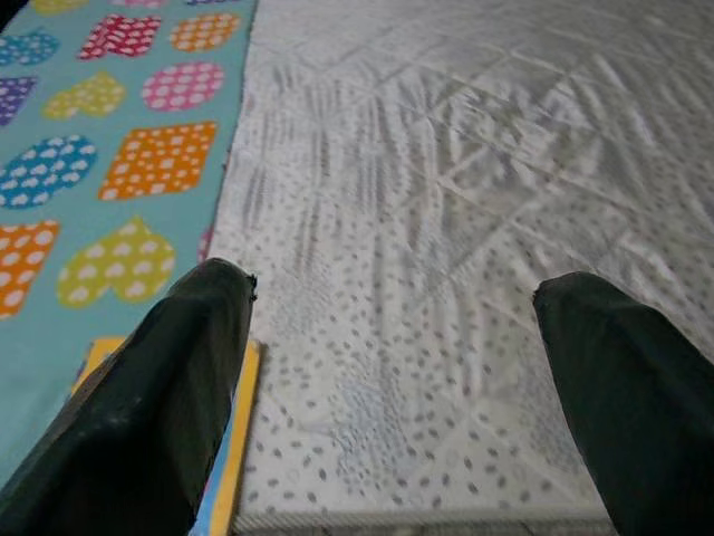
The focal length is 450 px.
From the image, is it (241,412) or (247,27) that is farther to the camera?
(247,27)

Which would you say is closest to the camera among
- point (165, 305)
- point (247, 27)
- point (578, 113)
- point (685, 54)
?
point (165, 305)

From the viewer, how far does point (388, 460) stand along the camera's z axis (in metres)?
0.367

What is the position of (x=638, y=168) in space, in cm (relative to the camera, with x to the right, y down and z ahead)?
(32.7, -11.6, 52.7)

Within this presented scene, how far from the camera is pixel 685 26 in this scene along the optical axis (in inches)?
27.34

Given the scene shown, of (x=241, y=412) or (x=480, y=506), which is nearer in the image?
(x=480, y=506)

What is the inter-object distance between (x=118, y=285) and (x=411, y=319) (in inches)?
12.51

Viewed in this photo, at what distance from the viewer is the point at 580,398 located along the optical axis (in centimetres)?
8.5

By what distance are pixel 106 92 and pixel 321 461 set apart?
2.246 feet

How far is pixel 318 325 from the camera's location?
1.462 ft

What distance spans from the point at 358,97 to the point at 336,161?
0.138 m

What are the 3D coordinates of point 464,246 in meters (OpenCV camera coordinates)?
(0.114, -0.023, 0.484)

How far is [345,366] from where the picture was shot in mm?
417

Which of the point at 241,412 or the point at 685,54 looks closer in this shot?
the point at 241,412

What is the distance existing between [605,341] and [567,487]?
0.329 metres

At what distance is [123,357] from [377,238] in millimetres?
443

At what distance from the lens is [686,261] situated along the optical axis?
1.469 ft

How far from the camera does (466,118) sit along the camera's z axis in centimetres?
60.8

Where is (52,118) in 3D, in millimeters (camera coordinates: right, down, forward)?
(-471, -231, 703)

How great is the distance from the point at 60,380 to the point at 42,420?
39 millimetres

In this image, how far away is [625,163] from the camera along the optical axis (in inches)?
20.98

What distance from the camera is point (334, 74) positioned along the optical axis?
704 millimetres

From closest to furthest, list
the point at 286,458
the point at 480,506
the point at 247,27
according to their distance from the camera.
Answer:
the point at 480,506 → the point at 286,458 → the point at 247,27
